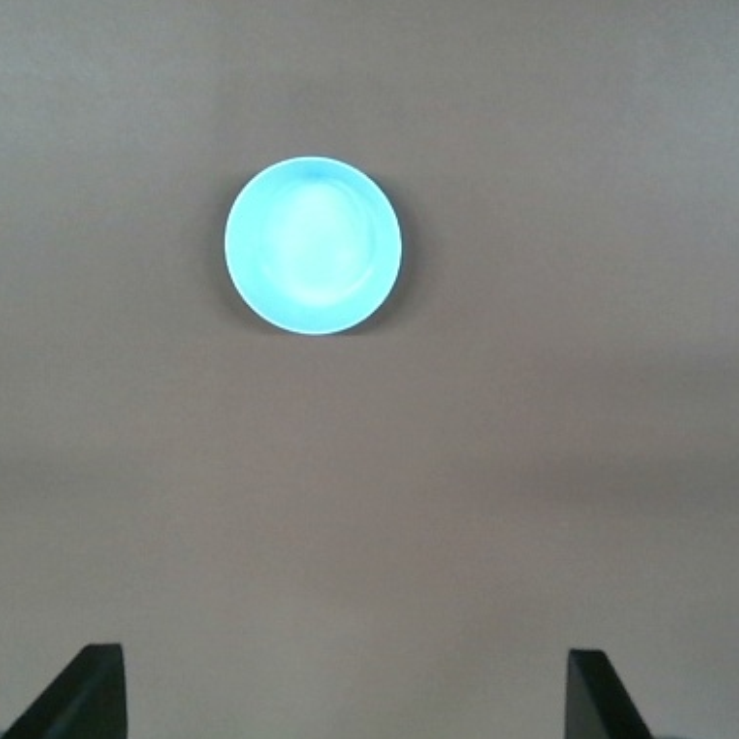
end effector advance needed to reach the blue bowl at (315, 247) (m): 0.406
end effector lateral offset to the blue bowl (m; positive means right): -0.050
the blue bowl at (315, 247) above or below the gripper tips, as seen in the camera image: above
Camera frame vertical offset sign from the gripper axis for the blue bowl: up
